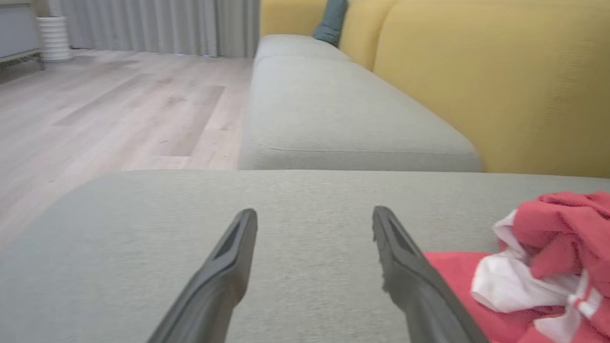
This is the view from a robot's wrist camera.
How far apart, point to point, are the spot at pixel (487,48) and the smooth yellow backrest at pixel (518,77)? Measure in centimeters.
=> 15 cm
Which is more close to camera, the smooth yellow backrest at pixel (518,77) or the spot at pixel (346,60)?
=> The smooth yellow backrest at pixel (518,77)
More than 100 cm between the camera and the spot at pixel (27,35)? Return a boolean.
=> True
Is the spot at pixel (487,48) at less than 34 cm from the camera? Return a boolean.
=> False
